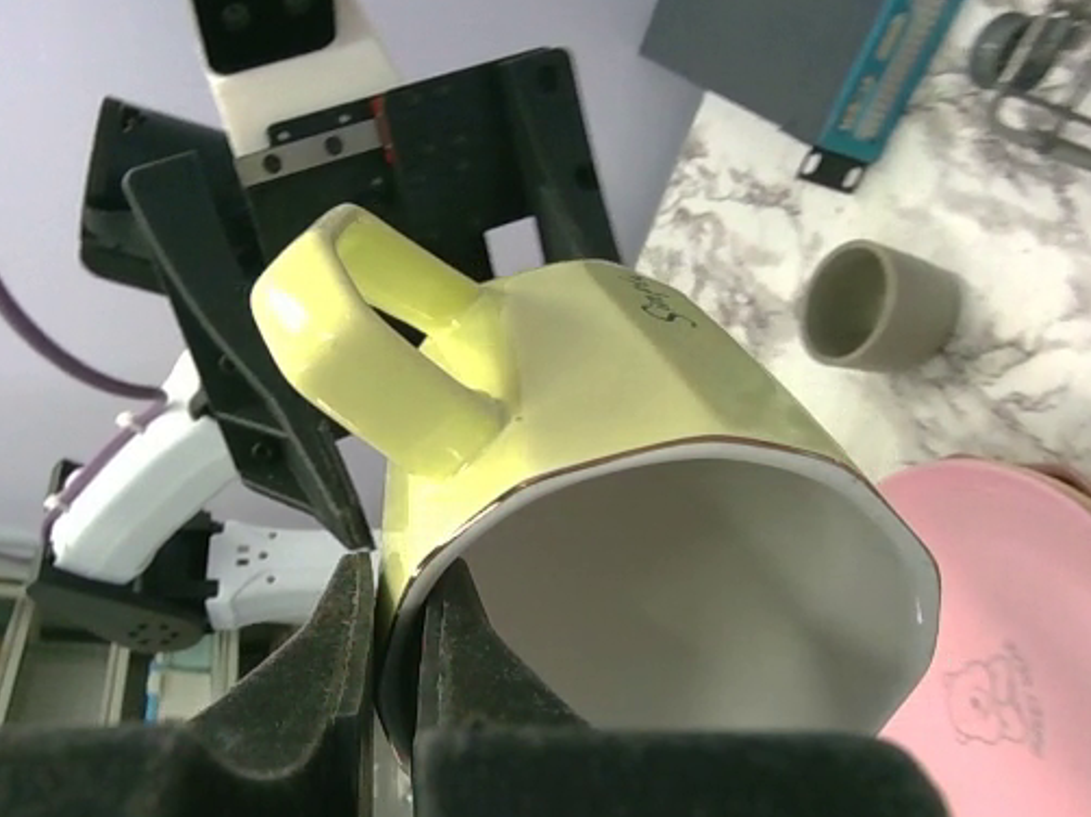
[request] what depth is the pink plate at
(in centimetres)
[reply] 33.2 centimetres
[request] Range to the small grey-green cup (centimetres)?
[reply] 42.1 centimetres
[request] How wide does the small grey-green cup measure (centimetres)?
[reply] 7.6 centimetres
